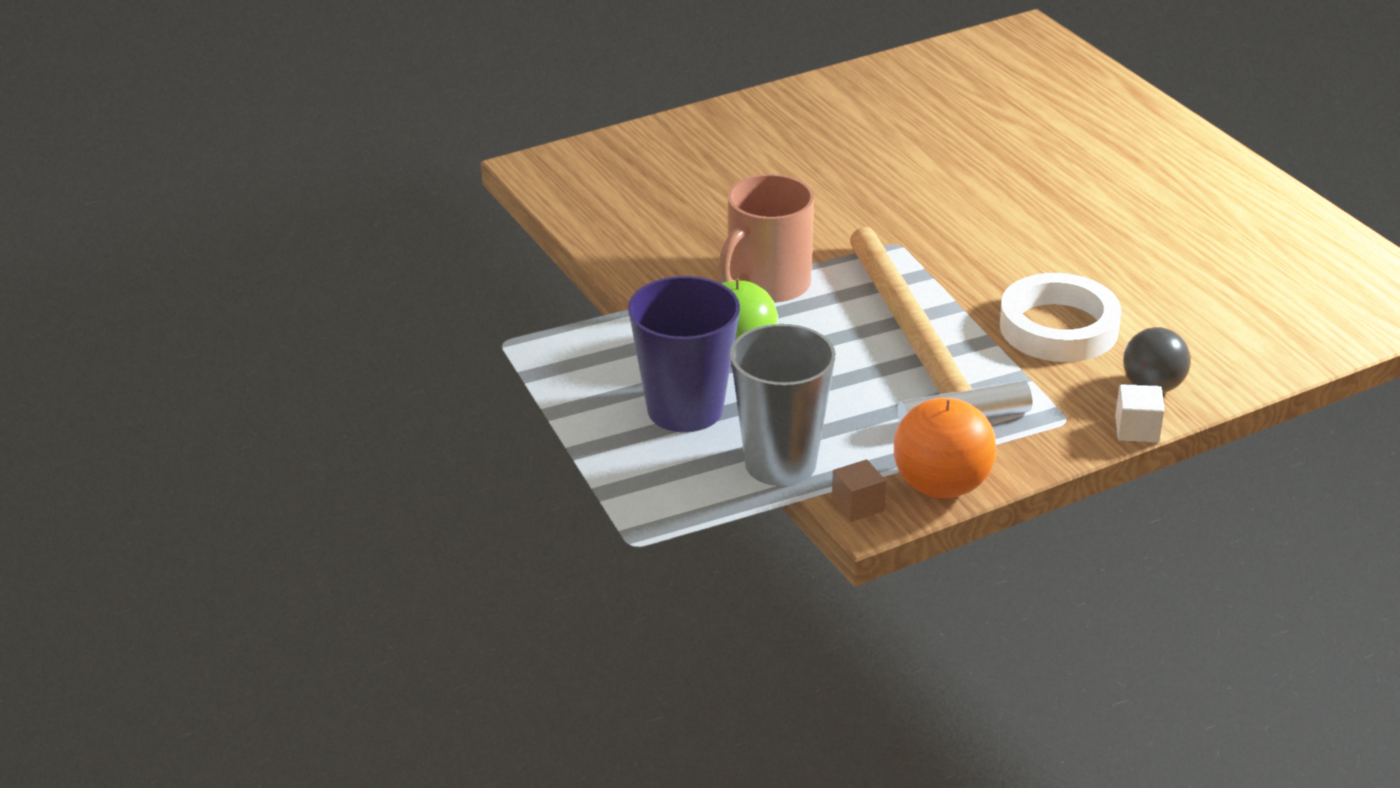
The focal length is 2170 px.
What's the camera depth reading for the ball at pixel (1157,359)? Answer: Roughly 182cm.
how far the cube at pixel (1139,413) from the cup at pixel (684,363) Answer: Roughly 38cm.
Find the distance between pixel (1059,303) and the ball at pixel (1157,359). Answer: Roughly 17cm.
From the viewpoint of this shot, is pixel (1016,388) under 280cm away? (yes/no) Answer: Yes.
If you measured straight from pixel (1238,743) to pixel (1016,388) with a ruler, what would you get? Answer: Roughly 86cm.
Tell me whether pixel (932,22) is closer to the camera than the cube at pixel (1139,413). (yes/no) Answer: No.
